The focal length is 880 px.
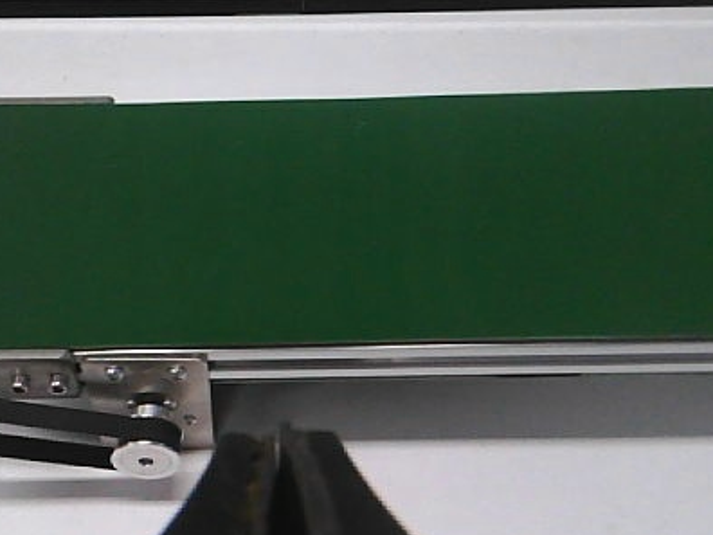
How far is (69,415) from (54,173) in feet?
0.401

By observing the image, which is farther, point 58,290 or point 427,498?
point 427,498

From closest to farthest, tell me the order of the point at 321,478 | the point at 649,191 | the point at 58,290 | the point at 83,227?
the point at 321,478, the point at 58,290, the point at 83,227, the point at 649,191

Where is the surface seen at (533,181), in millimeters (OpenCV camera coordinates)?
(79, -39, 408)

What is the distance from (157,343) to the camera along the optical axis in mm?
338

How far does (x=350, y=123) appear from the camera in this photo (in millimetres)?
430

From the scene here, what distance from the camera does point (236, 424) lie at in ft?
1.310

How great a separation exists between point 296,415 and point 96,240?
0.394 ft

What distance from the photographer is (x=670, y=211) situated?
39.7 cm

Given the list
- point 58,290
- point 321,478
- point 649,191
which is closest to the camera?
point 321,478

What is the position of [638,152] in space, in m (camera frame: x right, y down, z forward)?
(0.128, -0.053, 0.422)

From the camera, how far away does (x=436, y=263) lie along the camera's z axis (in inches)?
14.67

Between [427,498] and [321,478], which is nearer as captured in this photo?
[321,478]

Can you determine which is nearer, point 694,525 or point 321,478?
point 321,478

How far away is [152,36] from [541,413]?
1.175ft

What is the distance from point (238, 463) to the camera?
10.7 cm

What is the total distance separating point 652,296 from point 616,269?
18mm

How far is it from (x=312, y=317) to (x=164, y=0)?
1.133ft

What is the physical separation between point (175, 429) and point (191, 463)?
42 mm

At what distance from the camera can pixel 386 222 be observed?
0.387 metres

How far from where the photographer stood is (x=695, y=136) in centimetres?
43.1

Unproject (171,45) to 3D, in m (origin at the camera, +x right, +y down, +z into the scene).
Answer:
(-0.122, -0.147, 0.581)

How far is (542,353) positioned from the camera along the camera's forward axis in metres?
0.352
